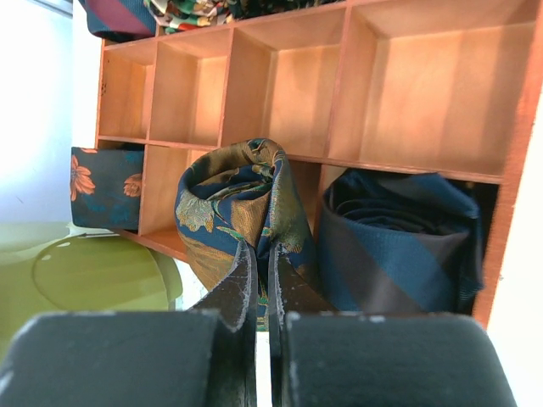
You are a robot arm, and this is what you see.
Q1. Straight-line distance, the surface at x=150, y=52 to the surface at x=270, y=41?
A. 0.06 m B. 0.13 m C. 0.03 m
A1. B

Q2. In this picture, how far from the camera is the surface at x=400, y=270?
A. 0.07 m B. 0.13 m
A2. B

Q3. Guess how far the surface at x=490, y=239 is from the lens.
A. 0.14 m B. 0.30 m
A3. A

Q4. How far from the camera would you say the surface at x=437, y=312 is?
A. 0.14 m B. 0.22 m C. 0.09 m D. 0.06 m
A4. A

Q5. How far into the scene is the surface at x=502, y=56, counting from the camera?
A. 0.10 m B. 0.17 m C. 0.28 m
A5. B

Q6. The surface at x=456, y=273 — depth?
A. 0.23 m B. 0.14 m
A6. B

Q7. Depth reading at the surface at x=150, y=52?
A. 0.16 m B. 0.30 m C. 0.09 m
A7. B

